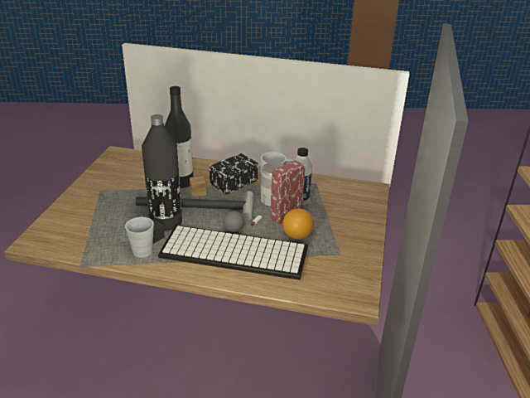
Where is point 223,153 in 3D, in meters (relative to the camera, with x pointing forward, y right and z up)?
(2.047, -0.152, 0.164)

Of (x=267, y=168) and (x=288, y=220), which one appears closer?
(x=288, y=220)

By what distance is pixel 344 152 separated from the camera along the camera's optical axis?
76.20 inches

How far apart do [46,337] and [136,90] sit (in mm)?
996

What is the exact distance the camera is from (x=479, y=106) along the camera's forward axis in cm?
405.3

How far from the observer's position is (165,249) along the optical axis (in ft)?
4.62

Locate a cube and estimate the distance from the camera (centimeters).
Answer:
[198, 186], 162.9 centimeters

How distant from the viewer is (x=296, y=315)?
2277 mm

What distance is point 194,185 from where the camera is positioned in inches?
63.92

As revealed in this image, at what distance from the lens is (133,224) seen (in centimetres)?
140.5

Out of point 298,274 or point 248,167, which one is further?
point 248,167

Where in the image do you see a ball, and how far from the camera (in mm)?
(233, 221), 1467 mm

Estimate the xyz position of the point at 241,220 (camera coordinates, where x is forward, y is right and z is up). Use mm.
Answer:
(1477, -62, -58)

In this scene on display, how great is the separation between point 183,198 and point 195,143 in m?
0.50

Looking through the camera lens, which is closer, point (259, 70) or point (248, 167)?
point (248, 167)

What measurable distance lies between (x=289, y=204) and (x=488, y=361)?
1123 mm

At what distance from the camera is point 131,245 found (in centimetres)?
139.3

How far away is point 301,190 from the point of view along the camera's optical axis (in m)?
1.54

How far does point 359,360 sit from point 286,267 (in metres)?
0.90
